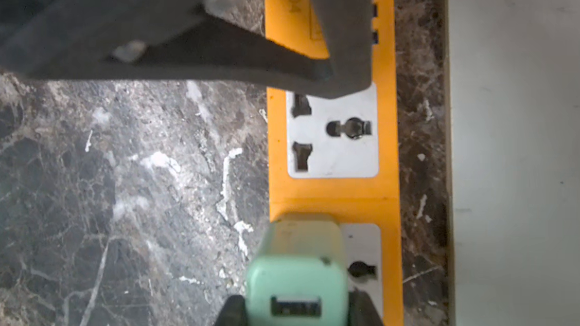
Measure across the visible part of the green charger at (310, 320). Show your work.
Actual size ≈ 2.4 cm
Edges: (247, 320), (347, 320)
Size in the image = 347 - 247 = 100 px
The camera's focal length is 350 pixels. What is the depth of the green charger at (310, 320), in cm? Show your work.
Depth = focal length · actual size / size in the image = 350 · 2.4 / 100 = 8.4 cm
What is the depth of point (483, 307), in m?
0.140
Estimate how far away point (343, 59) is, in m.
0.081
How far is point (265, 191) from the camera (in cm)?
16.2
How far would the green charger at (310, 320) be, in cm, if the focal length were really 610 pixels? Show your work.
Depth = focal length · actual size / size in the image = 610 · 2.4 / 100 = 14.6 cm
